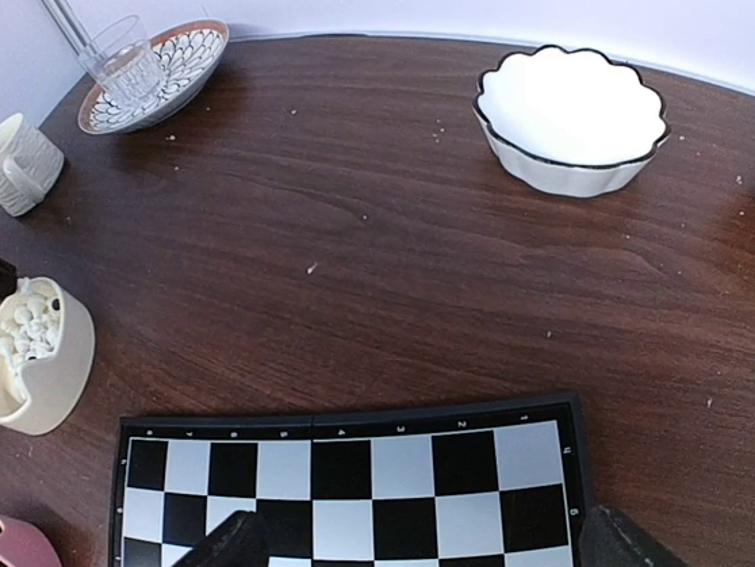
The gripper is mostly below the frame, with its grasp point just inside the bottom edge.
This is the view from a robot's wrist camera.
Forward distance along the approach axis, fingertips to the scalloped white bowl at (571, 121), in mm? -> 293 millimetres along the approach axis.
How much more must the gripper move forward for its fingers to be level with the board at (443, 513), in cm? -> Approx. 8.4 centimetres.
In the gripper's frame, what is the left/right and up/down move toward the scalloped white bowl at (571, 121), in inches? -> The gripper should go 4.6 inches to the right and 3.1 inches up.
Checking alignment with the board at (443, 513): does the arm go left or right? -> My answer: right.
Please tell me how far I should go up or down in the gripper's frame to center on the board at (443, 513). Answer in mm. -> The gripper's vertical error to the board at (443, 513), expressed in its own frame, is 94 millimetres down.
